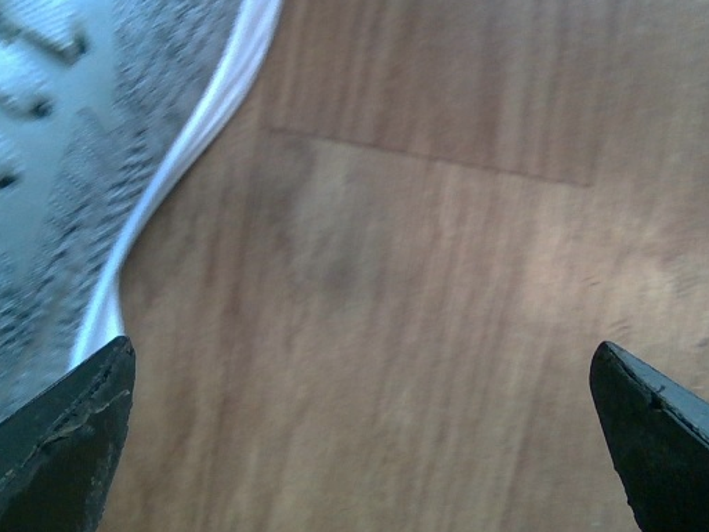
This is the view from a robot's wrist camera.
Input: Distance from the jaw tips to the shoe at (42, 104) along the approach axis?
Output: 20 millimeters.
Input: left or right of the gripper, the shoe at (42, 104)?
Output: Left.
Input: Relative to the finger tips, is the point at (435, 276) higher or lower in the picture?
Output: Higher.
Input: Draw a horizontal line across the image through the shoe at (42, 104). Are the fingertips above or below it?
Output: Below.
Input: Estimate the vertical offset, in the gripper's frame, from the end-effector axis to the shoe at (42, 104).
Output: Up by 41 millimeters.
